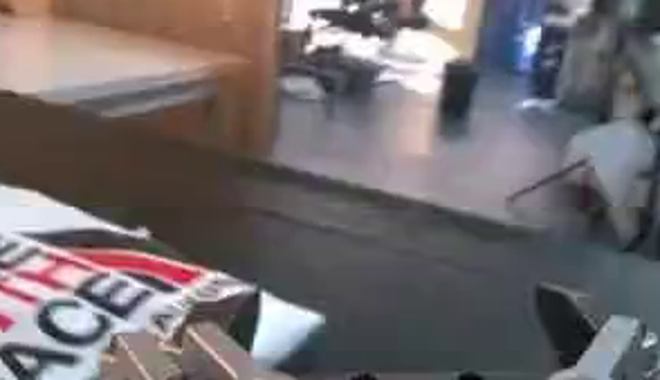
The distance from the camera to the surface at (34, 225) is 464 millimetres.
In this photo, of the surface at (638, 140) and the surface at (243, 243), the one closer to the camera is the surface at (243, 243).
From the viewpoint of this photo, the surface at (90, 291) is 403 millimetres away.
